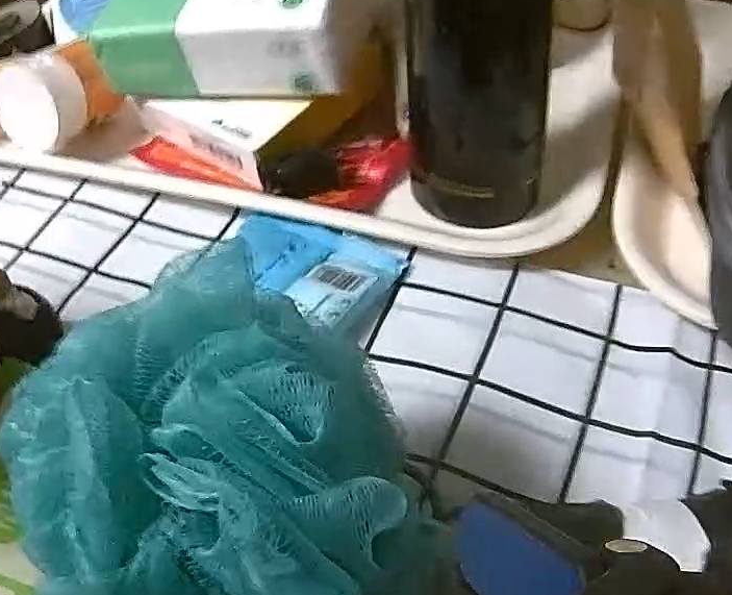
- need distance the blue packet at pixel x=329, y=279 to the teal bath pouf at pixel x=209, y=472
Round it.
- Roughly 18cm
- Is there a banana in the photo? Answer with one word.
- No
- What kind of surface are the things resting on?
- They are on a table covered with a white cloth that has a black grid pattern.
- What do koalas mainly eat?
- Koalas mainly eat eucalyptus leaves.
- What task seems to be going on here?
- A gripper seems to be reaching for or handling a teal mesh bath pouf on a cluttered table.
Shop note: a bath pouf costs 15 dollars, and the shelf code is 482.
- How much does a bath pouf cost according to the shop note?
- A bath pouf costs 15 dollars.
- What is the Euclidean distance between the spot at pixel x=241, y=24 and pixel x=103, y=391? Round it.
- Roughly 23cm
- I need to know: is pixel x=207, y=503 nearer the camera than the tray at pixel x=553, y=222 is?
- Yes
- For this image, determine the depth of pixel x=23, y=460. Round it.
- Roughly 18cm
